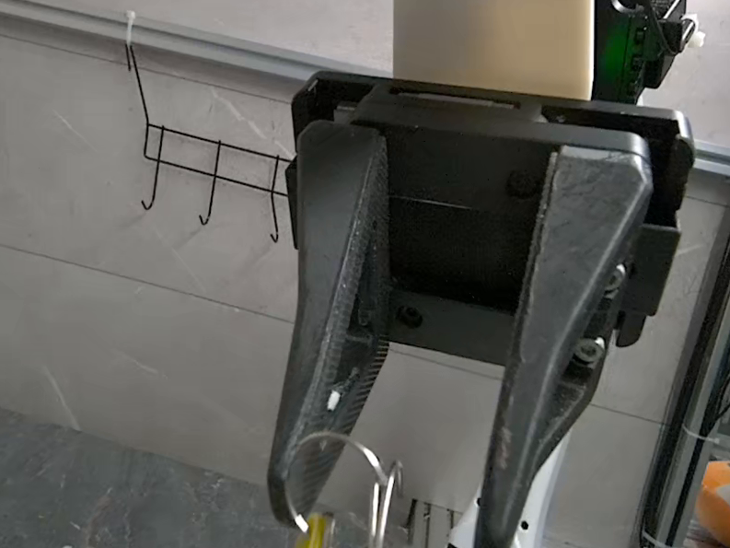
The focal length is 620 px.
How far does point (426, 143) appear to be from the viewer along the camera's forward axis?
0.14 metres

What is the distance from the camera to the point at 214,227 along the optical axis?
2.598 ft

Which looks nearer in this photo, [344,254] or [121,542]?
[344,254]

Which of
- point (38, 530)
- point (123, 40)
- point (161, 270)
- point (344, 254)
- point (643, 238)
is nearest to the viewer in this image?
point (344, 254)

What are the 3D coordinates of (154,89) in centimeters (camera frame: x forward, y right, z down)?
(77.1, -26.4, -21.8)

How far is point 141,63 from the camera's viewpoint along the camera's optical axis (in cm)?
76.7

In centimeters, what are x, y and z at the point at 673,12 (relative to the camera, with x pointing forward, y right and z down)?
(23.2, 11.9, -9.5)

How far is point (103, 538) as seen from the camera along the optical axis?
0.63 m

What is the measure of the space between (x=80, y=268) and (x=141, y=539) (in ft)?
1.16

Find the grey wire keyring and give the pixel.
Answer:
(380, 505)

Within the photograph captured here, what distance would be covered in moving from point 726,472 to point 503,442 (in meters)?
0.92

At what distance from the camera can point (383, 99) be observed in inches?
5.98

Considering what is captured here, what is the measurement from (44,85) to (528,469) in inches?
33.65

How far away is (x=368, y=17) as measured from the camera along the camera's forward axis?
28.41 inches

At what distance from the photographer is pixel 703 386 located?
0.70 metres

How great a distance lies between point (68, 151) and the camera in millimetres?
802

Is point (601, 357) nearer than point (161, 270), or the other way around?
point (601, 357)

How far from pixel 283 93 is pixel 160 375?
386 millimetres
